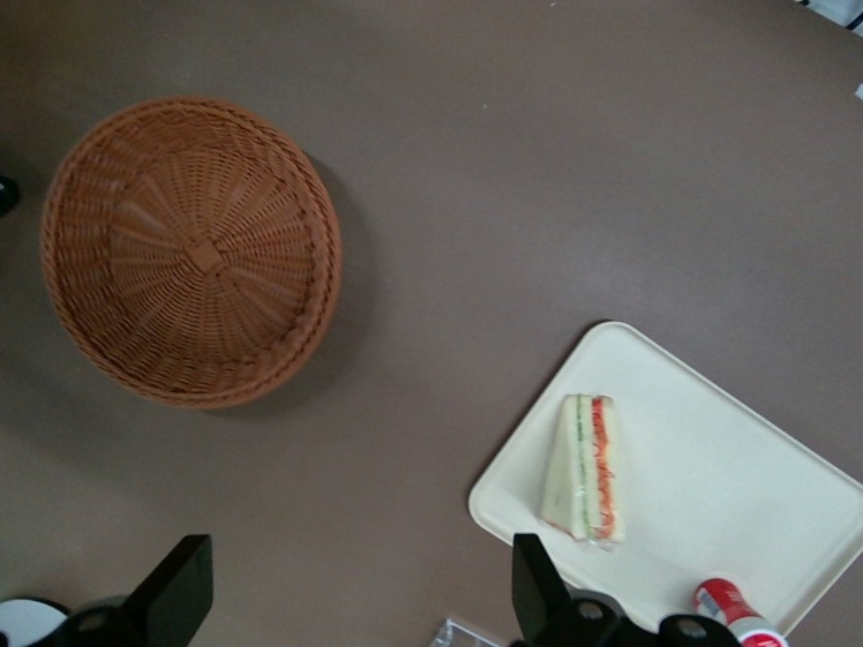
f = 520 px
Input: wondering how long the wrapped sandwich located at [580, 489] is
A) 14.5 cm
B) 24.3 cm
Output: A
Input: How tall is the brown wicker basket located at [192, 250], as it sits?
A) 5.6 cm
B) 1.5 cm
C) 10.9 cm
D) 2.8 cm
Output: A
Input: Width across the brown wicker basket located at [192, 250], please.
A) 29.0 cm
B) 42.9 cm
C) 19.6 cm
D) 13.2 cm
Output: A
